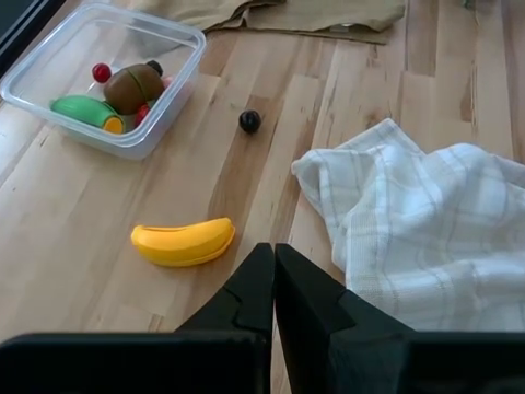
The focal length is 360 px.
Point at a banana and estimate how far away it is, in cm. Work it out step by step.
Position in the image: (174, 246)
Opposite edges: (136, 248), (232, 239)
Apparent size = √((232 - 136)² + (248 - 239)²) = 96 px
Real size ≈ 8.7 cm
Distance from the camera = focal length × real size / apparent size = 360 × 8.7 / 96 = 32.6 cm
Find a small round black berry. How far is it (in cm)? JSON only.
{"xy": [249, 118], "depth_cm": 39.7}
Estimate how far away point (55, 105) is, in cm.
37.8
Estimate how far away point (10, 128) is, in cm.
41.5
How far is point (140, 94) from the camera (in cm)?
38.1
